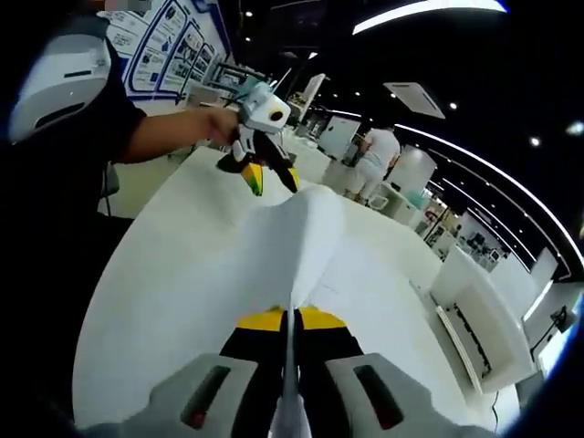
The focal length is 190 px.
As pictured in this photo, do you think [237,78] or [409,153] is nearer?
[237,78]

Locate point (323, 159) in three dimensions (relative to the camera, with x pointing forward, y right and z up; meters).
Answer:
(2.024, 0.354, 0.687)

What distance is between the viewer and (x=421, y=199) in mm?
3509

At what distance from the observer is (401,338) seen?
8.75 inches

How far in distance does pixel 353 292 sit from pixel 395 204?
12.104 feet

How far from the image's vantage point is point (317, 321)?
89 mm

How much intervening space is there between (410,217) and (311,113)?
12.606ft

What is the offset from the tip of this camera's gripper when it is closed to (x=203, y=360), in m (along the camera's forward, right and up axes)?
(-0.077, -0.043, 0.005)

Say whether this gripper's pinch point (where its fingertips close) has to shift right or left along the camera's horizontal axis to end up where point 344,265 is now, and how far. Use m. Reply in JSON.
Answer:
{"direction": "right", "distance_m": 0.086}

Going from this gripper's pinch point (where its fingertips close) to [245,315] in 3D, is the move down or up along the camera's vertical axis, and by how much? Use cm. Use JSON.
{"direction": "down", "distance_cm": 3.9}

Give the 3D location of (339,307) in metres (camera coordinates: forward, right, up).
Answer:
(0.238, 0.066, -0.118)

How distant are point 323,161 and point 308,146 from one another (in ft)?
0.842

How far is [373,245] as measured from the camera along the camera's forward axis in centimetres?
48.6

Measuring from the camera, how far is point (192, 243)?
21.8cm

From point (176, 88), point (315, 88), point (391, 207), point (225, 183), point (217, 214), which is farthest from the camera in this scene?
point (391, 207)

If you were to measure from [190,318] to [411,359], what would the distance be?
0.991 feet

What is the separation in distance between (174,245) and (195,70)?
12.829 feet

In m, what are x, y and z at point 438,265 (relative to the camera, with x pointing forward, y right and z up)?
(0.650, 0.651, -0.197)

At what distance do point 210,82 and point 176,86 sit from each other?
7.104 ft

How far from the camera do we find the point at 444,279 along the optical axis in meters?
0.344

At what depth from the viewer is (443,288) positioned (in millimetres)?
346

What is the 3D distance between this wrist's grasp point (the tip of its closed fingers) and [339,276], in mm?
188

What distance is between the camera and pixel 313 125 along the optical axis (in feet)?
16.210

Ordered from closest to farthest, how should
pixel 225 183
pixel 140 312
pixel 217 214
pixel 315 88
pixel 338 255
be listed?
1. pixel 140 312
2. pixel 217 214
3. pixel 338 255
4. pixel 225 183
5. pixel 315 88

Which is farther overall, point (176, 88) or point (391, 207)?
point (391, 207)

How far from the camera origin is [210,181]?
0.374 m

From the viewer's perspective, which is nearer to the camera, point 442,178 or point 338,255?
point 338,255
